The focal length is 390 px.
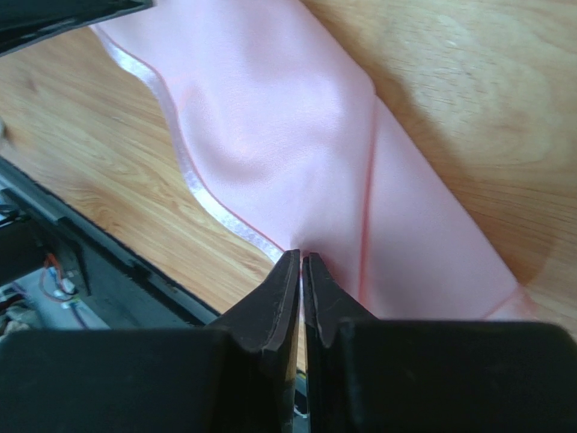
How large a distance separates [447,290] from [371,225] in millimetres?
35

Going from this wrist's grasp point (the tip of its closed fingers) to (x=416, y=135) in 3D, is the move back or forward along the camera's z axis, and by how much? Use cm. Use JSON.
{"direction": "back", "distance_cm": 2.3}

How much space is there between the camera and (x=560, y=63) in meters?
0.094

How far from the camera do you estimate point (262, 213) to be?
0.556 feet

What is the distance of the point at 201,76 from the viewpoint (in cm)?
17.1

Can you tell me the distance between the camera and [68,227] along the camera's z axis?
16.29 inches

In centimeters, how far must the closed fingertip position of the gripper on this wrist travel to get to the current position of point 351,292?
2.4

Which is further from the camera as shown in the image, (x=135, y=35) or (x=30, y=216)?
(x=30, y=216)

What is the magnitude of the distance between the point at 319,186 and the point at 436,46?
0.061 metres

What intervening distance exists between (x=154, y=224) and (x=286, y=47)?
184 millimetres

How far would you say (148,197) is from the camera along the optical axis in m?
0.271

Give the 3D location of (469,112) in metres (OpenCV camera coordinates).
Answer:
(0.054, -0.031, 0.113)

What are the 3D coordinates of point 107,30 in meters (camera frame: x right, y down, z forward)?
(-0.094, -0.097, 0.203)

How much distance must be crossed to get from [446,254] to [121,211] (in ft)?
0.850

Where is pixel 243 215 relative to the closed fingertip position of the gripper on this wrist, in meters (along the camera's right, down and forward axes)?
(-0.025, -0.017, 0.028)

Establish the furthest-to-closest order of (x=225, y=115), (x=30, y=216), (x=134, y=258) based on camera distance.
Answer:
1. (x=30, y=216)
2. (x=134, y=258)
3. (x=225, y=115)

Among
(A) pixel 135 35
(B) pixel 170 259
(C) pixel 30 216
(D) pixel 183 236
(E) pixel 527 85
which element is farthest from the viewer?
(C) pixel 30 216

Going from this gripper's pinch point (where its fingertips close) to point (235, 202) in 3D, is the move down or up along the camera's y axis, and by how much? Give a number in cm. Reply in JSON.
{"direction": "up", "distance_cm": 2.3}

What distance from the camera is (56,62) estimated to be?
0.276 metres

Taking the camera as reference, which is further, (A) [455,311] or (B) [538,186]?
(A) [455,311]

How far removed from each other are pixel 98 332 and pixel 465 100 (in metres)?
0.113

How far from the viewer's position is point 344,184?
139mm

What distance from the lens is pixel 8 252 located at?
43.1 centimetres

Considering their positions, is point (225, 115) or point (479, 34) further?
point (225, 115)

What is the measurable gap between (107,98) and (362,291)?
20.5cm

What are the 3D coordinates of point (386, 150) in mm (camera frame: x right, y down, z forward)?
(33, -23, 130)

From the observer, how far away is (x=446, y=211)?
0.419 ft
